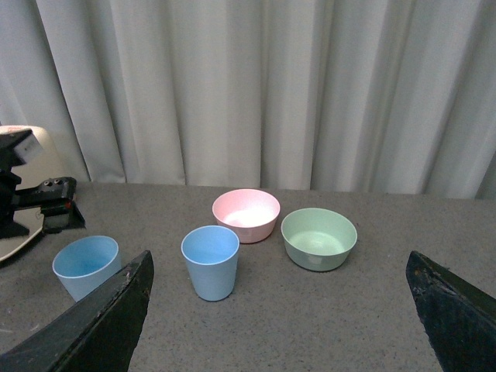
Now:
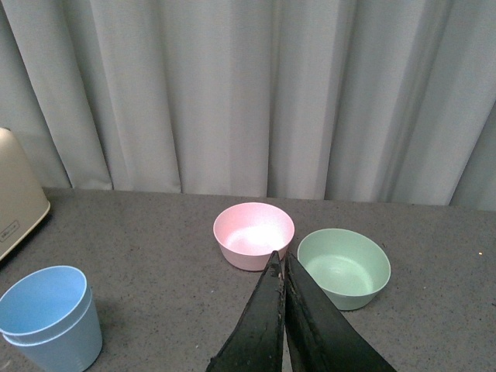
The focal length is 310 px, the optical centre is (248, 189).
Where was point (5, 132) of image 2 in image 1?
[42, 129]
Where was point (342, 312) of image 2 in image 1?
[318, 273]
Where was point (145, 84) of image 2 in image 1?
[156, 90]
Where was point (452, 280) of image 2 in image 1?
[413, 250]
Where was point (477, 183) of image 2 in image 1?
[443, 174]
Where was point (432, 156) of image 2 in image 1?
[402, 151]
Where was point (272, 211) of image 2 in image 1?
[261, 195]
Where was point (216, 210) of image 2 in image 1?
[215, 197]
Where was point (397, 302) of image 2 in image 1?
[364, 266]
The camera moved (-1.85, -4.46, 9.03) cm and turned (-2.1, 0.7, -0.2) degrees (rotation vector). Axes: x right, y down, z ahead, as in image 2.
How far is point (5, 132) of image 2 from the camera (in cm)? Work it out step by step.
Match in image 1: (42, 129)
Lens distortion: small
Without the rotation = (42, 129) rotated by (2.1, -0.7, 0.2) degrees = (35, 116)
Parallax in x = 35 - 5 = 30 px
Pixels from centre = 35 - 248 = -213 px
Depth = (focal length * move right - pixels from centre * move ahead) / parallax = (310 * (-1.85) - (-213) * 9.03) / 30 = (-573.5 - (-1923.39)) / 30 = 1349.89 / 30 = 45.0 cm
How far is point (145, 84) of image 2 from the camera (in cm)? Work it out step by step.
Match in image 1: (156, 90)
Lens distortion: small
Without the rotation = (156, 90) rotated by (2.1, -0.7, 0.2) degrees = (151, 77)
Parallax in y = 77 - 84 = -7 px, too small to triangulate
Depth by eye ~ 48.5 cm
